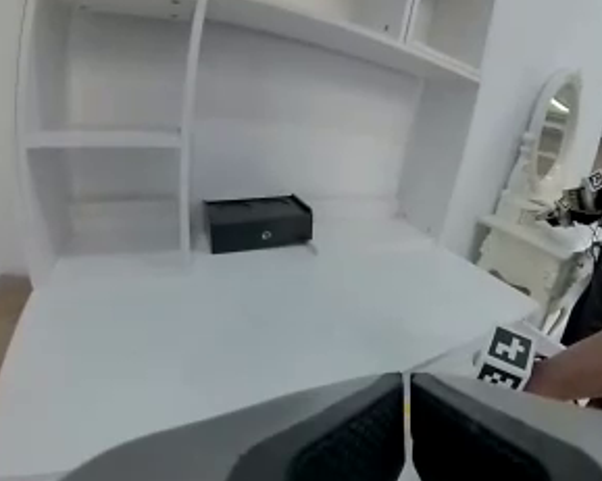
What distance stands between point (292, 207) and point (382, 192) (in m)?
0.346

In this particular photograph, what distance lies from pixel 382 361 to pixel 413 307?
170 mm

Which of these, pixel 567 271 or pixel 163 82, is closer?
pixel 163 82

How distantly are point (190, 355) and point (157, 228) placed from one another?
42.1cm

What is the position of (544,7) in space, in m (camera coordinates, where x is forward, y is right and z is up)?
(0.821, 0.915, 0.981)

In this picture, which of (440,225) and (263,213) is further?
(440,225)

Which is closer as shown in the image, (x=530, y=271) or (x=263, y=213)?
(x=263, y=213)

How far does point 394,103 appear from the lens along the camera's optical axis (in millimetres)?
869

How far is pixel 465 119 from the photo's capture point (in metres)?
0.736

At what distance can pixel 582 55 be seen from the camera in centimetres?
103.4

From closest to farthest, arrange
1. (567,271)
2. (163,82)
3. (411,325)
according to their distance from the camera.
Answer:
(411,325)
(163,82)
(567,271)

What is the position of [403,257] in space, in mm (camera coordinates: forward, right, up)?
(777, 257, -45)

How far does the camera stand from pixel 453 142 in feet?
2.580

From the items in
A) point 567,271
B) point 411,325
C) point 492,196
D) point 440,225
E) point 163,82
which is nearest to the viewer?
point 411,325

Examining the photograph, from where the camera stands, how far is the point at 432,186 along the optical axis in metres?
0.879

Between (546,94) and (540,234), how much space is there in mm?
663

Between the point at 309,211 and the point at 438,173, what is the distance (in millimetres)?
407

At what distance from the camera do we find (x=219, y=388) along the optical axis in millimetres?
396

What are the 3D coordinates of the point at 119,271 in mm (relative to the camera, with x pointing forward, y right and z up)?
(609, -348, -60)

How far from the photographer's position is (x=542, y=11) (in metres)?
0.827

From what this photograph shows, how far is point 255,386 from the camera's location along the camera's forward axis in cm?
40.4

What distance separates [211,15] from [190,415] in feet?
2.292

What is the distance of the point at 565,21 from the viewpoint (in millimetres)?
893
